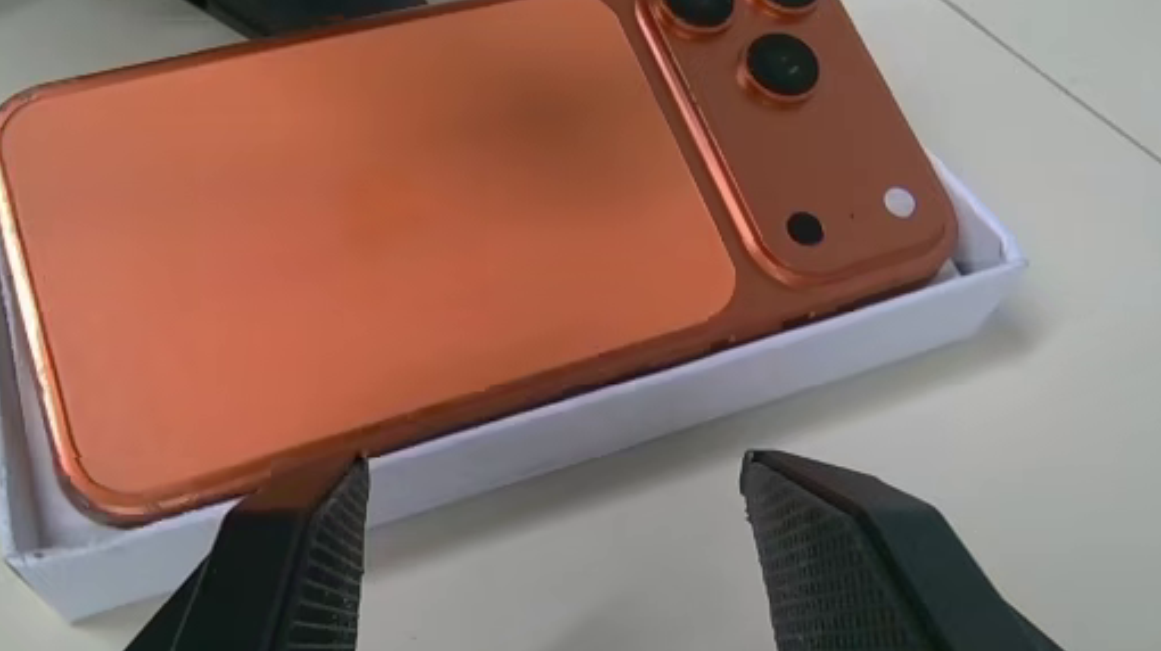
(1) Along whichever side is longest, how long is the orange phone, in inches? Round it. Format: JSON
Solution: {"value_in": 6}
